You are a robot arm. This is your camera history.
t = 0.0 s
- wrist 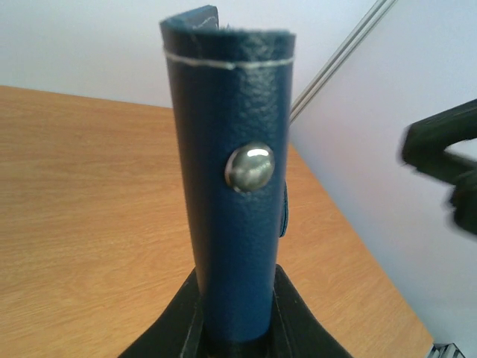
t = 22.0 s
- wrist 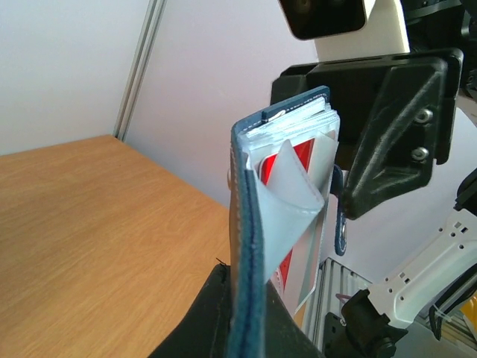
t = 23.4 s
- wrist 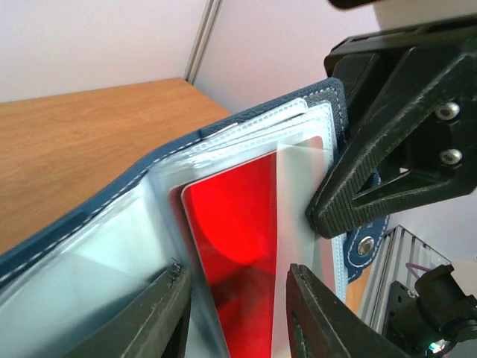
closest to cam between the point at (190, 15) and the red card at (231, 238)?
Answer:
The red card at (231, 238).
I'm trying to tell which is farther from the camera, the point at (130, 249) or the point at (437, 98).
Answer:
The point at (437, 98).
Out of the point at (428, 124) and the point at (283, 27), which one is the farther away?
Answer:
The point at (283, 27).
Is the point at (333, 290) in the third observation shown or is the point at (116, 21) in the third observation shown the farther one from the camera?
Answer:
The point at (116, 21) in the third observation shown.
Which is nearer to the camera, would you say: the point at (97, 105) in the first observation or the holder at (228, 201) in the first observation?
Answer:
The holder at (228, 201) in the first observation.
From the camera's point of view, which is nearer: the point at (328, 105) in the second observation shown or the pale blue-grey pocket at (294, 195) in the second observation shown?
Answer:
The pale blue-grey pocket at (294, 195) in the second observation shown.
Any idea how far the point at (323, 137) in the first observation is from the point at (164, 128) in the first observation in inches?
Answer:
19.1in.
